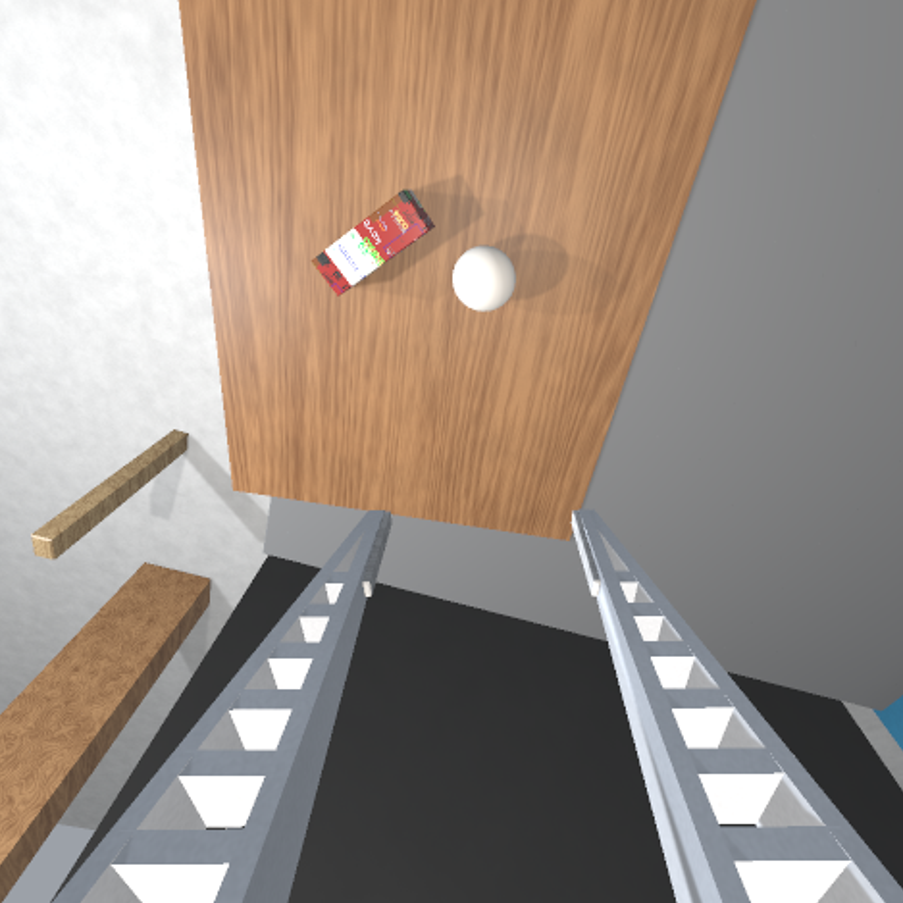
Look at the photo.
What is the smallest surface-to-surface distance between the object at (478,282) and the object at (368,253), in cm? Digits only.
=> 3.3
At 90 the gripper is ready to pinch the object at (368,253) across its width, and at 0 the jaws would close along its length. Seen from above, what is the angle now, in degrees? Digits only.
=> 33
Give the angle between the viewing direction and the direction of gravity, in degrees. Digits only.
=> 32
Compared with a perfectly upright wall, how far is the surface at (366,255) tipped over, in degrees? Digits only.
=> 90
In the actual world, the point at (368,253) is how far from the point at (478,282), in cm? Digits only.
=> 9.7
